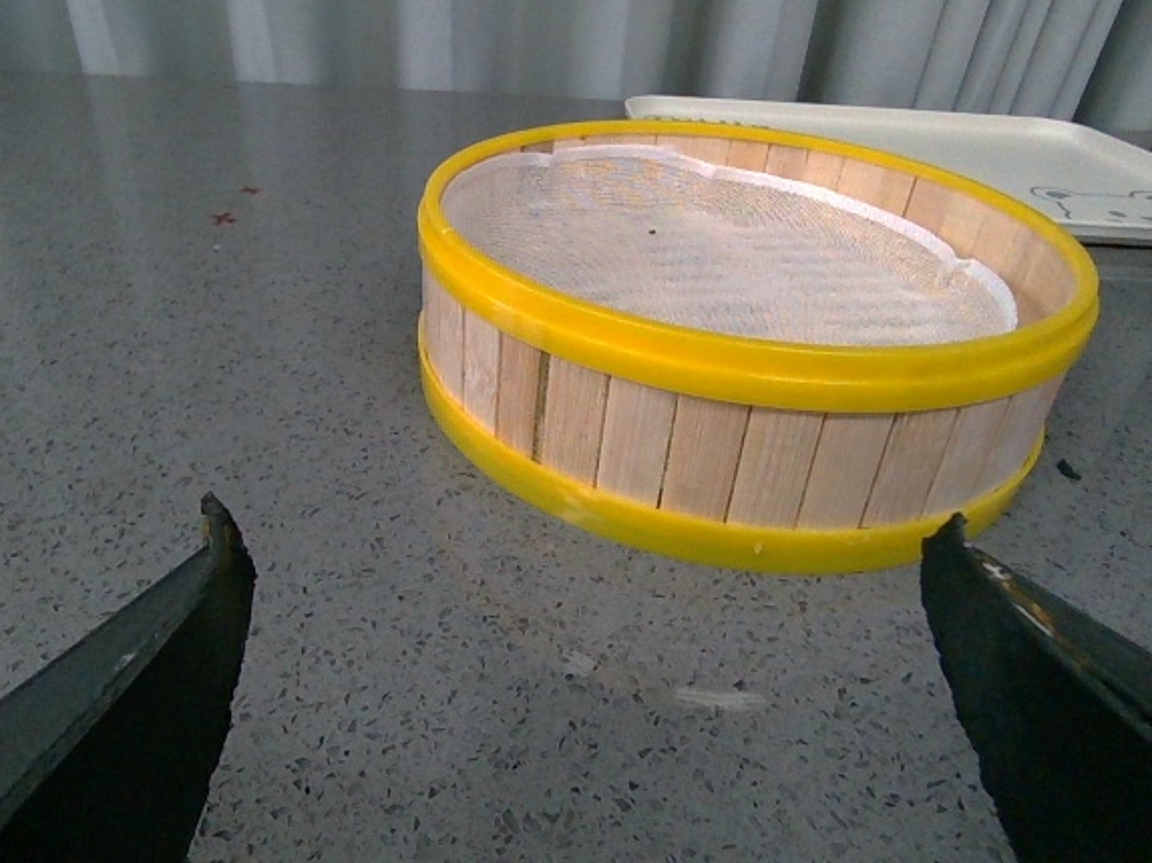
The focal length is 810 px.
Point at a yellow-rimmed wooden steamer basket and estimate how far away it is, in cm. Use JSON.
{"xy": [684, 441], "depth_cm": 19.5}
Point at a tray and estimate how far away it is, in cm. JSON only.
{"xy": [1068, 169], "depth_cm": 59.1}
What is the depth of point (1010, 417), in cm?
20.2
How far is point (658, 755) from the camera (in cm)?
16.2
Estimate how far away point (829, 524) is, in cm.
20.2
